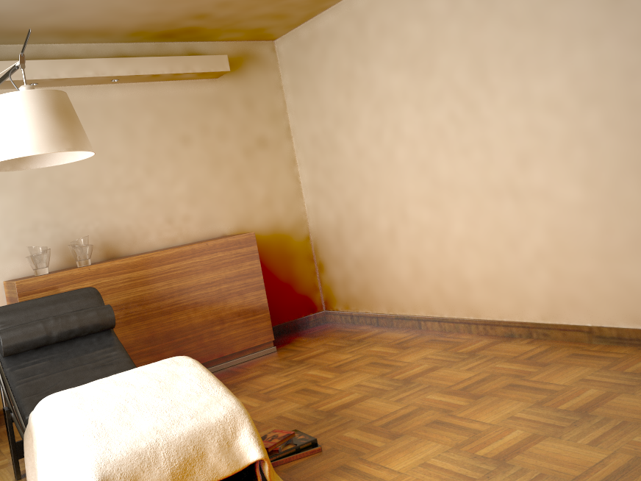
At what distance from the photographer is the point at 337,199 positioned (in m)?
5.23

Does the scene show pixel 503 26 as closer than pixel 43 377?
No

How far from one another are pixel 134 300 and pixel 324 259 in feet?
5.91

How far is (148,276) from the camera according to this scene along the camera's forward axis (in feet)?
14.2

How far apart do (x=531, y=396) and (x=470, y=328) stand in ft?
4.38

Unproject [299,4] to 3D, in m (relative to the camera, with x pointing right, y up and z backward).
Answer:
(-0.15, 1.72, -4.61)

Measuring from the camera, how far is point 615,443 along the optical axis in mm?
2405

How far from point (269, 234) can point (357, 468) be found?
3012mm

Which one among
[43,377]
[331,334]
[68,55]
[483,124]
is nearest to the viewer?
[43,377]

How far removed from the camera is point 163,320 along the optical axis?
4.37 meters

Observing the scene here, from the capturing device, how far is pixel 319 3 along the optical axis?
4687 mm

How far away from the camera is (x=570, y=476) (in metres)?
2.23

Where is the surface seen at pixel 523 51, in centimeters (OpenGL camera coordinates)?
(114, 106, -361)

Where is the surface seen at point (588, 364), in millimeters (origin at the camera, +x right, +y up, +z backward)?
(1323, -608, -3315)

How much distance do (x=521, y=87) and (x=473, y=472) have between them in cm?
220

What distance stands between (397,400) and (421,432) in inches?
18.4

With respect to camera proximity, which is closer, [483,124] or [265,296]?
[483,124]

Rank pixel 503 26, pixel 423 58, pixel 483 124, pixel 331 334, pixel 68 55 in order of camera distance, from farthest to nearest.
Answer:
pixel 331 334, pixel 68 55, pixel 423 58, pixel 483 124, pixel 503 26

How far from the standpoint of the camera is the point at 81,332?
333 centimetres

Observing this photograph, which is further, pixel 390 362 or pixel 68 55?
pixel 68 55

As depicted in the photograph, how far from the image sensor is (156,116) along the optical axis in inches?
192

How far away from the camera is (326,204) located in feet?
17.6

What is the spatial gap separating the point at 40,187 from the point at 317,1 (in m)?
2.36
